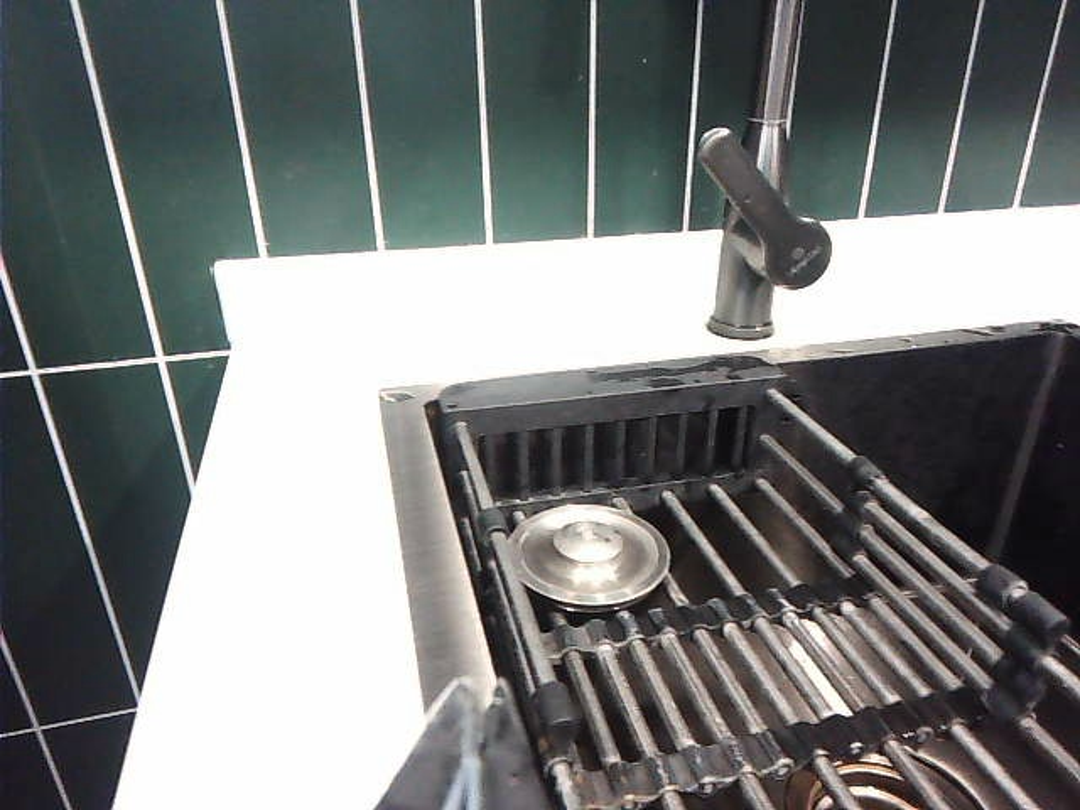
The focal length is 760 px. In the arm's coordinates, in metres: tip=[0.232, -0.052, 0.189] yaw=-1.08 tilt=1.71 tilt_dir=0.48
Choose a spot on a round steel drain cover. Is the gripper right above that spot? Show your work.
Round steel drain cover: pixel (589, 554)
Where the gripper would land: below the picture
Offset right in the picture ≈ 0.021 m
Offset up in the picture ≈ 0.268 m
Picture right, in the arm's axes = (cos(yaw), sin(yaw)) = (cos(-1.08), sin(-1.08)) = (0.471, -0.882)
Picture up, in the arm's axes = (-sin(yaw), cos(yaw)) = (0.882, 0.471)
Move = offset right × picture right + offset up × picture up = 0.021 × (0.471, -0.882) + 0.268 × (0.882, 0.471) = (0.246, 0.108) m
New position = tip + move = (0.232, -0.052) + (0.246, 0.108) = (0.478, 0.056) m
Length of the move = √(0.246² + 0.108²) = 0.269 m
Lined up (within 0.02 m)? 0.269 ≥ 0.02, so no
